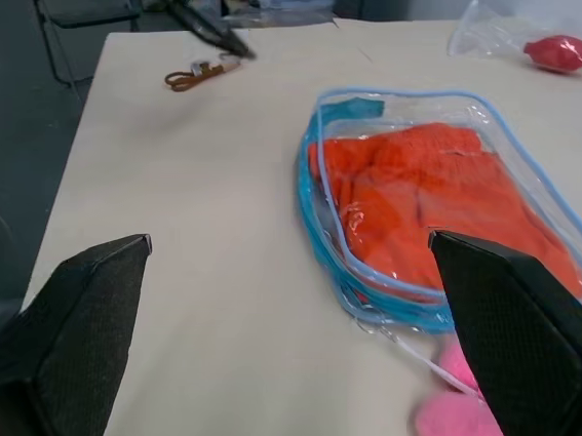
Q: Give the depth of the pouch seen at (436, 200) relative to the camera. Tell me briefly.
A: The distance from the camera to the pouch seen at (436, 200) is 29 centimeters.
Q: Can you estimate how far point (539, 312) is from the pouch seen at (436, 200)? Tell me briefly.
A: distance from the pouch seen at (436, 200) to point (539, 312) is roughly 24 centimeters
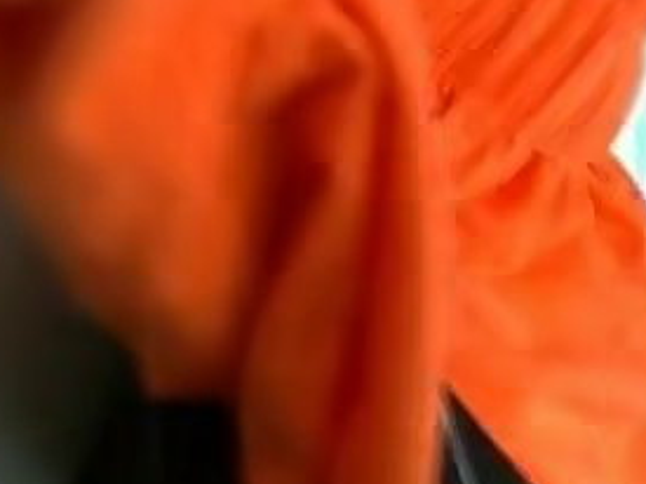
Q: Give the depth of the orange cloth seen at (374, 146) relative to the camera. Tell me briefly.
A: The distance from the camera to the orange cloth seen at (374, 146) is 6 centimeters.
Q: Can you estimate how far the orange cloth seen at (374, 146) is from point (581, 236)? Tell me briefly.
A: distance from point (581, 236) to the orange cloth seen at (374, 146) is roughly 7 centimeters
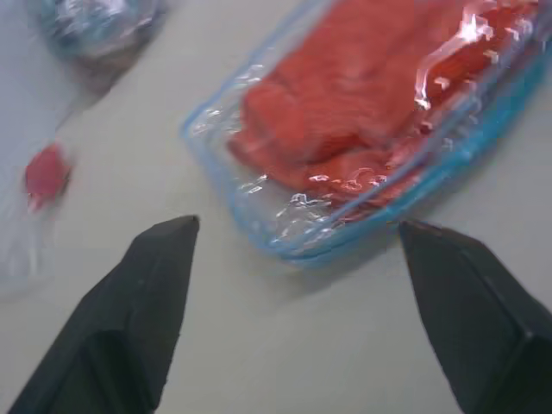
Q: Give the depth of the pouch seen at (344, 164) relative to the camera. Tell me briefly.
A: The distance from the camera to the pouch seen at (344, 164) is 22 centimeters.
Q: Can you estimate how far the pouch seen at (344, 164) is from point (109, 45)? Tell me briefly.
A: distance from point (109, 45) to the pouch seen at (344, 164) is roughly 56 centimeters
